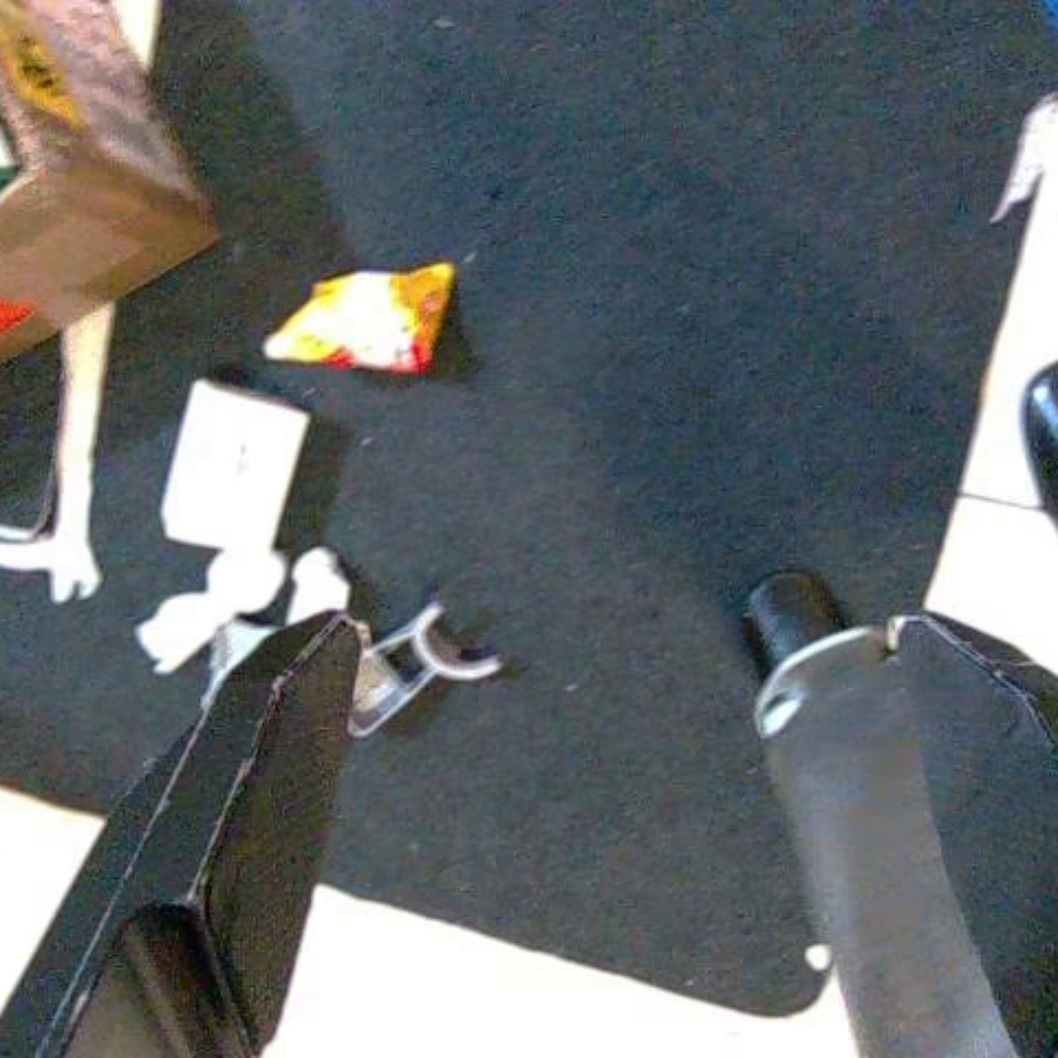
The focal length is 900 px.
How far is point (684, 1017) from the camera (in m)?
0.66
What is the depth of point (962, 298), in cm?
58.4
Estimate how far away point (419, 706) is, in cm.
65.5
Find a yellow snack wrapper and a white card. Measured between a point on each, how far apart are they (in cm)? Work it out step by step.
Yellow snack wrapper: pixel (378, 320), depth: about 58.7 cm
White card: pixel (241, 439), depth: about 59.1 cm
Difference in the image plane: about 12.0 cm
Depth difference = 59.1 - 58.7 = 0.4 cm
Straight-line distance = sqrt(difference in the image plane^2 + depth difference^2) = sqrt(12.0^2 + 0.4^2) = 12.0 cm
